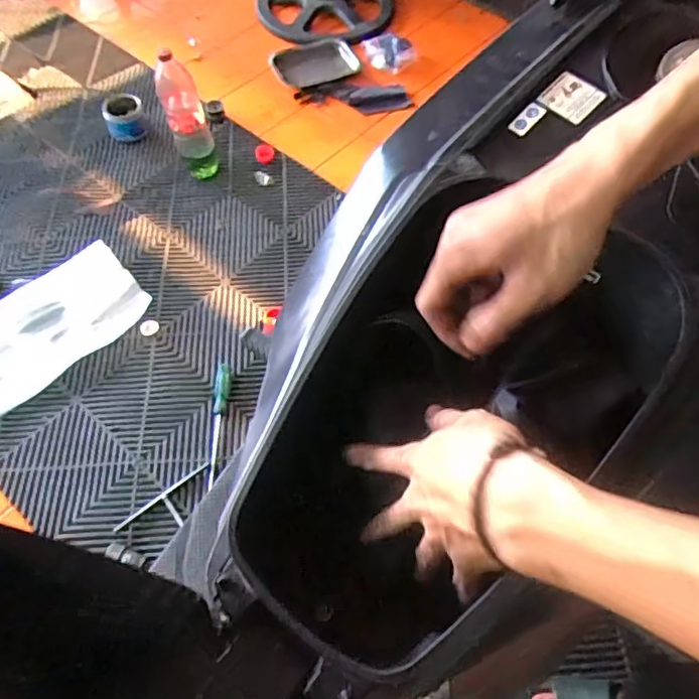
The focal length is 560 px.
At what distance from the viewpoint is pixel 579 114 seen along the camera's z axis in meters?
0.446

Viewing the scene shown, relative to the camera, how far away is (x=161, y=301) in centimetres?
124.8

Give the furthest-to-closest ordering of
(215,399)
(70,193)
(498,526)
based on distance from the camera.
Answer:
(70,193) → (215,399) → (498,526)

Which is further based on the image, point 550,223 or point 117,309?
point 117,309

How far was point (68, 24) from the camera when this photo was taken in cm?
177.9

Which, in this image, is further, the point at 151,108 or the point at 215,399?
the point at 151,108

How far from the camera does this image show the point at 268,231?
1.359 meters

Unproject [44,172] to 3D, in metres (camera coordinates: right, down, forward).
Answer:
(-0.783, -0.454, 1.443)

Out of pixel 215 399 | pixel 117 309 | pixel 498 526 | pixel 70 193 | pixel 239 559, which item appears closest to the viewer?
pixel 498 526

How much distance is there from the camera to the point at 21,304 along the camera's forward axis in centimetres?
121.9

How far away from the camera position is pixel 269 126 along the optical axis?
1.559 m

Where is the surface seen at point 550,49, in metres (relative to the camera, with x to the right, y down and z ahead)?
(0.170, -0.254, 0.476)

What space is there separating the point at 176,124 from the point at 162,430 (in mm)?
712

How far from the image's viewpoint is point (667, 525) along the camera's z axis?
0.246m

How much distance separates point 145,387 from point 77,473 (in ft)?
0.674

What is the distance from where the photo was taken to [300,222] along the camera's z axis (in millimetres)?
1373

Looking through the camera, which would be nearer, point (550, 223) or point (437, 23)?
point (550, 223)

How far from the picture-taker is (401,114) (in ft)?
5.232

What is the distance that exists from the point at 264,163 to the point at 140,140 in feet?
1.119

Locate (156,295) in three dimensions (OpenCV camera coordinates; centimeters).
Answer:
(-43.1, -12.0, 125.4)

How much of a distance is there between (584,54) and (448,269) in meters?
0.269

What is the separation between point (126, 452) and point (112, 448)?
0.029 meters

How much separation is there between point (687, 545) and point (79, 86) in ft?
6.053
